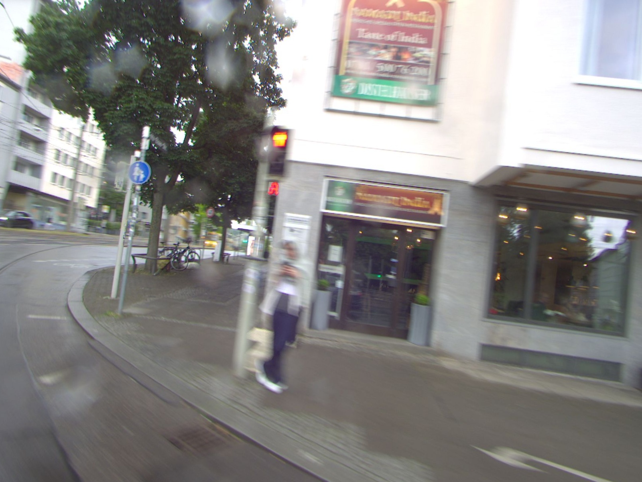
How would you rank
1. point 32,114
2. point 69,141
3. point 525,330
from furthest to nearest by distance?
point 69,141 > point 32,114 > point 525,330

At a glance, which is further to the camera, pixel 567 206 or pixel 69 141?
pixel 69 141

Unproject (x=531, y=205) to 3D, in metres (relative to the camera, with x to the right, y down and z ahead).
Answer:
(3.84, -0.62, 7.41)

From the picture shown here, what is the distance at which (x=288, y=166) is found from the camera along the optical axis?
4.56 meters

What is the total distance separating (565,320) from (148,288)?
9847mm

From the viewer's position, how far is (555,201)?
7.49 metres

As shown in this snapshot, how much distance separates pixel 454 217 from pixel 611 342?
3.47 metres

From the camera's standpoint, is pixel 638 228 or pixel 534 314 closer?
pixel 638 228

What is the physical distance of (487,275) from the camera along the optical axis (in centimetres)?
736

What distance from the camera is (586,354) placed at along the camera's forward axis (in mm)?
7204

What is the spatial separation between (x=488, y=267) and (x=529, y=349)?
1584 mm

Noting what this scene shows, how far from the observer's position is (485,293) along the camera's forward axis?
7342mm

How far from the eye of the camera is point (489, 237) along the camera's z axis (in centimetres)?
743

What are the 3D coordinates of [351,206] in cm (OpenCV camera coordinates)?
(57, -64, 758)

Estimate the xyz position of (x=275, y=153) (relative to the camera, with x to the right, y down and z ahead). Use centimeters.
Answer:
(-53, -98, 461)

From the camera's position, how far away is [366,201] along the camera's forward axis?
7575 millimetres

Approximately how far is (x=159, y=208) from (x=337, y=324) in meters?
8.74

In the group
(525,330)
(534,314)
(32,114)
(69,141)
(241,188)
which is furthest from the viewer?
(69,141)

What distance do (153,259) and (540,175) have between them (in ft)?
37.0

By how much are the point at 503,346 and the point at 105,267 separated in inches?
480

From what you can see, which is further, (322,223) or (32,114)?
(32,114)

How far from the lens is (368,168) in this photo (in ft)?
24.7

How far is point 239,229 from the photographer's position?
30.9 m
